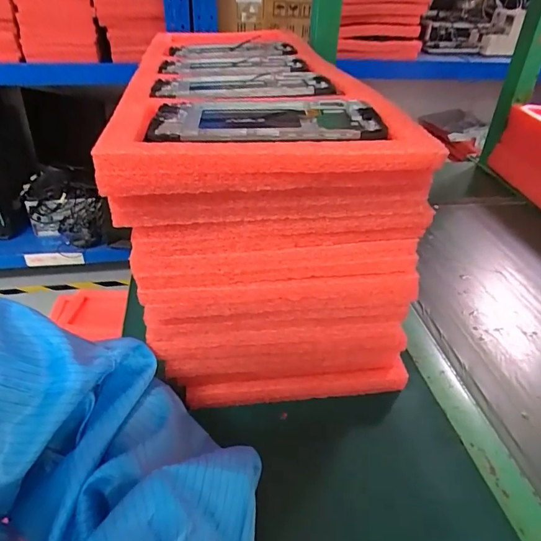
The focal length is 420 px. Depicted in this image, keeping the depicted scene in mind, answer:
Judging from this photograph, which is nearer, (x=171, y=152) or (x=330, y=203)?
(x=171, y=152)

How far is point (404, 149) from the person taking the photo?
0.251 meters

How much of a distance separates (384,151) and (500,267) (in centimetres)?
46.0

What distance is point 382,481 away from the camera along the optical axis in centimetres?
34.9

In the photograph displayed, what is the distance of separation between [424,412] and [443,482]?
61 millimetres

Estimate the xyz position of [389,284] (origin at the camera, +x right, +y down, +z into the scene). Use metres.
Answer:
(0.091, 0.011, 0.319)

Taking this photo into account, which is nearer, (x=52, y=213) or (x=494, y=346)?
(x=494, y=346)

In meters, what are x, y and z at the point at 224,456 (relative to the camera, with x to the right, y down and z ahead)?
(-0.030, 0.119, 0.269)

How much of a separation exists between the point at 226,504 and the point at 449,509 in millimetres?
190

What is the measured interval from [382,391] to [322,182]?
0.236m

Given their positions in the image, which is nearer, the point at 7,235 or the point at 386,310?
the point at 386,310

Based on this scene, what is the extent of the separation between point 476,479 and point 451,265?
0.339m

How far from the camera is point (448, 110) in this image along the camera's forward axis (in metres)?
2.137

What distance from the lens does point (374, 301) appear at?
0.321m

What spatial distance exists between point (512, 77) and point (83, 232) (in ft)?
5.245

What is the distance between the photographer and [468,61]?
5.426 feet

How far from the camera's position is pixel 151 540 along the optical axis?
219mm

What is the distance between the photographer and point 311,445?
0.374 meters

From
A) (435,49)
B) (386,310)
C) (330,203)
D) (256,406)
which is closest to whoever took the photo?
(330,203)

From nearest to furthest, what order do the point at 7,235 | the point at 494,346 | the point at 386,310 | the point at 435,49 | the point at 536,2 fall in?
the point at 386,310 → the point at 494,346 → the point at 536,2 → the point at 435,49 → the point at 7,235

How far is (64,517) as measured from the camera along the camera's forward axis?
0.254m

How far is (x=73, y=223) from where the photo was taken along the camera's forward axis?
1.771 m

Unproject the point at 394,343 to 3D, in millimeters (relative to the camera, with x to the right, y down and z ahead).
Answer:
(107, 63, 361)
